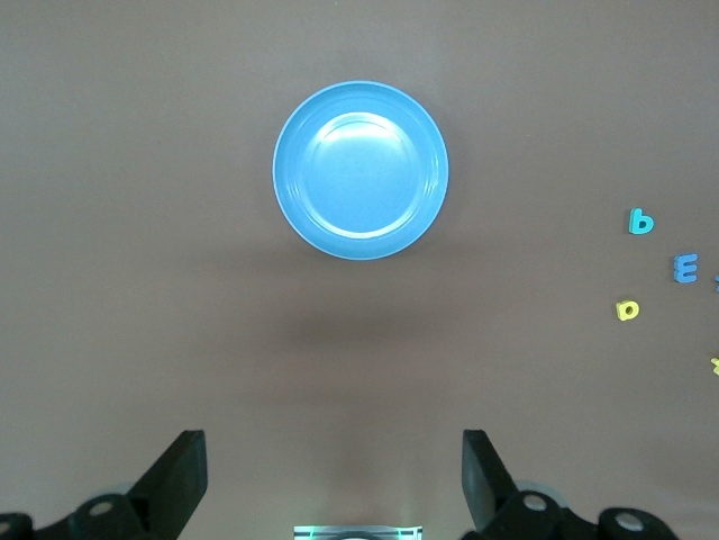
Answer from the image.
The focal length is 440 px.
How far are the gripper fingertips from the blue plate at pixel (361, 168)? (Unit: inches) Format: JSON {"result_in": 15.3}
